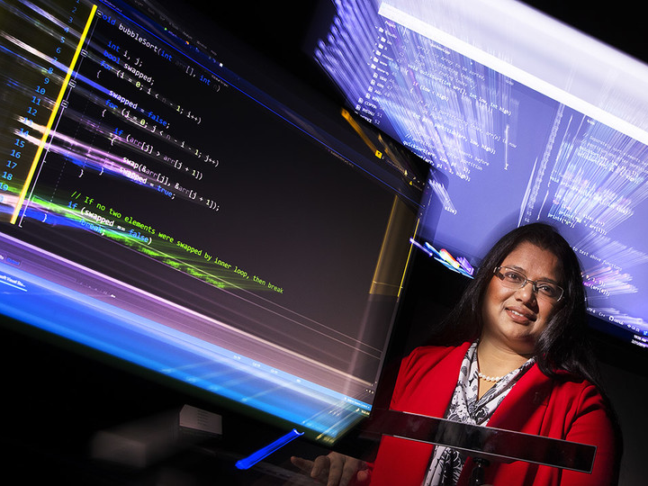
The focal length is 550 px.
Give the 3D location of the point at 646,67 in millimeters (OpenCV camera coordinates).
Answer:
(918, -498, 1524)

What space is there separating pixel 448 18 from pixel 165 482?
117 centimetres

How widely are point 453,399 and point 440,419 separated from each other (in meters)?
0.09

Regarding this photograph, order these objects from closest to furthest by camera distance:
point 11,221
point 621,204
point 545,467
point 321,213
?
point 11,221 → point 321,213 → point 545,467 → point 621,204

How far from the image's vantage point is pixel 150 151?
80cm

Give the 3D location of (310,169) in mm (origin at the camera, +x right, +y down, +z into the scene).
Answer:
(-23, -133, 989)

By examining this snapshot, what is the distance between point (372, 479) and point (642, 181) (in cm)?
107

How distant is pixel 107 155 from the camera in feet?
2.47

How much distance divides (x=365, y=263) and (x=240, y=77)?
17.3 inches

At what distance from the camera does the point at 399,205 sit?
3.81ft

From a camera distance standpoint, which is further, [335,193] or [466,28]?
[466,28]

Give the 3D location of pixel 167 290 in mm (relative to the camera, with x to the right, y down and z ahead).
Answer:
(-230, 70, 813)

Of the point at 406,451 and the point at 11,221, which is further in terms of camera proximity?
the point at 406,451

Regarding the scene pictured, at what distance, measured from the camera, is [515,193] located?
139 cm

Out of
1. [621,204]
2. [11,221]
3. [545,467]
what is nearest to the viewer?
[11,221]

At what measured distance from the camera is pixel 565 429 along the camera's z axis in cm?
126

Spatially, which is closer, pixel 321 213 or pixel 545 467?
pixel 321 213

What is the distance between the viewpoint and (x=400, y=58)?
130cm

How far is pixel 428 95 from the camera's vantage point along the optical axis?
134 centimetres

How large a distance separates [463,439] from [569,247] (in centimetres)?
56

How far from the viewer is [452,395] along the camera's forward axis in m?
1.27

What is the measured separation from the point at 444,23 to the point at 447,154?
12.4 inches

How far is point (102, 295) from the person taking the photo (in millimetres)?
760
